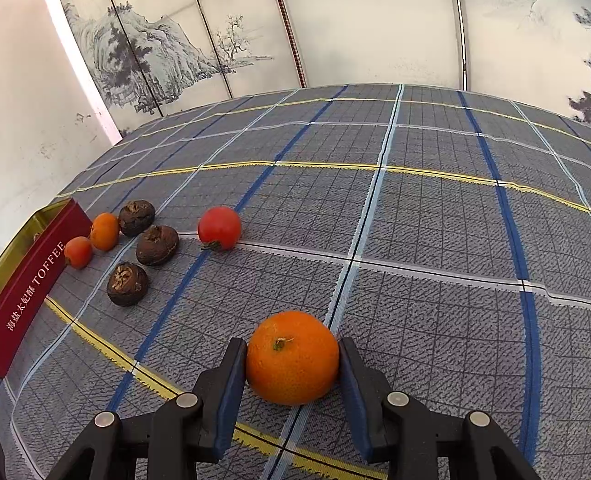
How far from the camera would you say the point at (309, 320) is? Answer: The camera sees the point at (309, 320) at a depth of 109 mm.
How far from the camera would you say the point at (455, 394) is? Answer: The camera sees the point at (455, 394) at a depth of 94 mm.
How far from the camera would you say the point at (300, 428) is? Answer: The camera sees the point at (300, 428) at a depth of 100 mm.
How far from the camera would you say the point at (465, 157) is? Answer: The camera sees the point at (465, 157) at a depth of 225 mm.
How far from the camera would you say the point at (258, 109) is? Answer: The camera sees the point at (258, 109) at a depth of 465 mm.
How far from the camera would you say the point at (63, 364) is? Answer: The camera sees the point at (63, 364) at a depth of 147 mm.
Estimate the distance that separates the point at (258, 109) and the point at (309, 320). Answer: The point at (258, 109) and the point at (309, 320) sit about 450 mm from each other.
